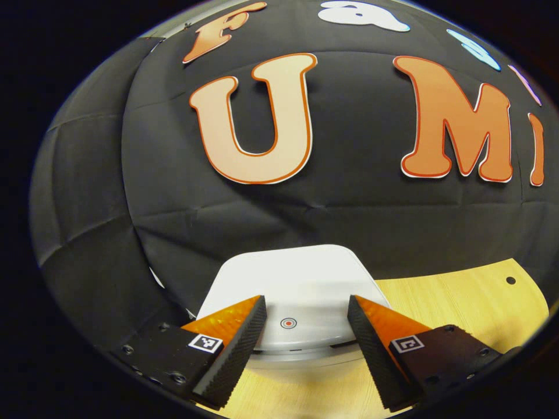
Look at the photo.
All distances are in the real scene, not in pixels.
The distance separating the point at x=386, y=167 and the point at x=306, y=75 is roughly twenty-seven centimetres.
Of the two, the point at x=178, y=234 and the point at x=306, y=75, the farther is the point at x=178, y=234.
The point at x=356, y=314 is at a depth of eleven centimetres.
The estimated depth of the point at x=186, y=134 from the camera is forty-two centimetres.
